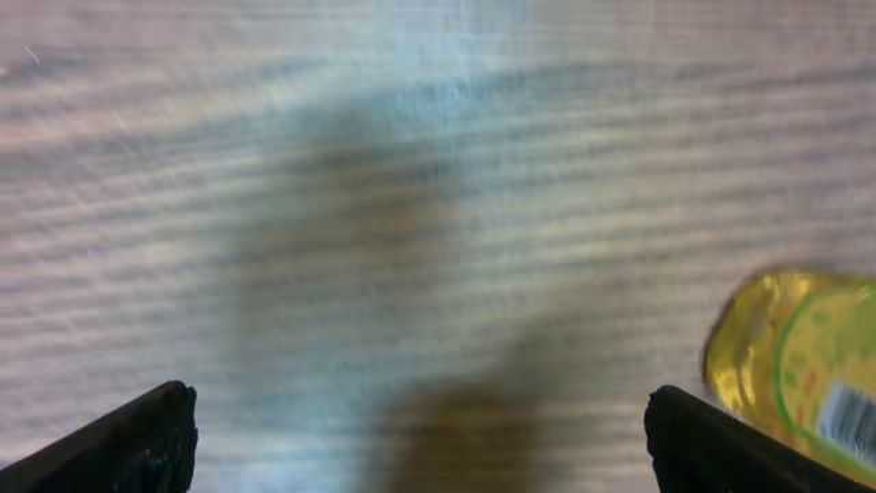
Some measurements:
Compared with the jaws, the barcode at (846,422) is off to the right.
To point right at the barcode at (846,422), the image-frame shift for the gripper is down.
